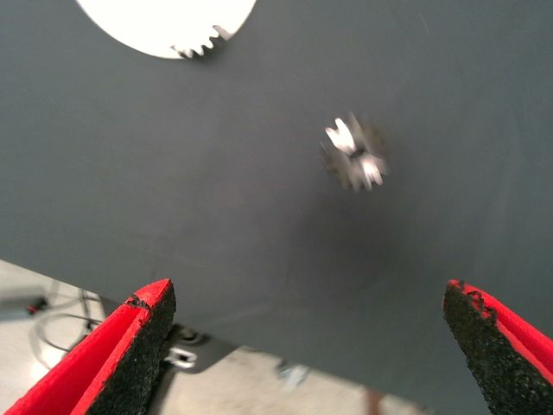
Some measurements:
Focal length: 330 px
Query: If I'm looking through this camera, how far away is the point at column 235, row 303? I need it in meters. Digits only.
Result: 0.312
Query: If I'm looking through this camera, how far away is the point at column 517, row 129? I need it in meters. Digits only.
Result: 0.269
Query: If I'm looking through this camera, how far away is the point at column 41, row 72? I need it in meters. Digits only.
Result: 0.253
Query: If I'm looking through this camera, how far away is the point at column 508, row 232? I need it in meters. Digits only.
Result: 0.297
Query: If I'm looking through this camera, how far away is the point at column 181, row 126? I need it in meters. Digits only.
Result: 0.264
